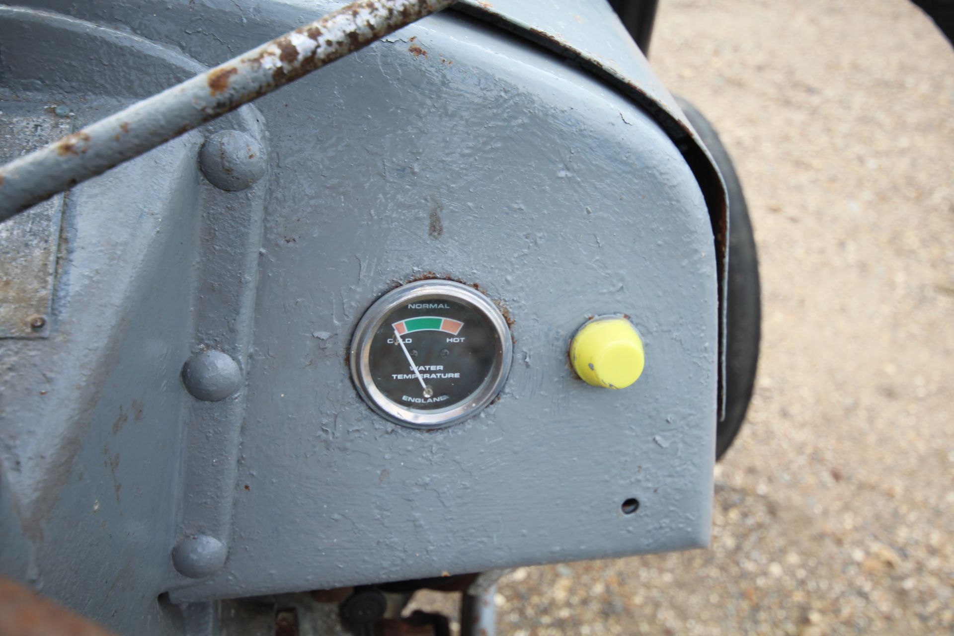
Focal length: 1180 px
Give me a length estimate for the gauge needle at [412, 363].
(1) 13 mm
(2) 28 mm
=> 2
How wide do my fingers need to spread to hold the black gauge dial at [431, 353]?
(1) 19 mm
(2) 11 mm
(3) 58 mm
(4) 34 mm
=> 3
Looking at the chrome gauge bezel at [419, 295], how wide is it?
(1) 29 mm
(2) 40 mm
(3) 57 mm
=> 3
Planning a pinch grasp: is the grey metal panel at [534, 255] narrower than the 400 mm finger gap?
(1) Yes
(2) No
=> 1
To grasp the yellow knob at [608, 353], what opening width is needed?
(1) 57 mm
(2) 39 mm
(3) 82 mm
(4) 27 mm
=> 4
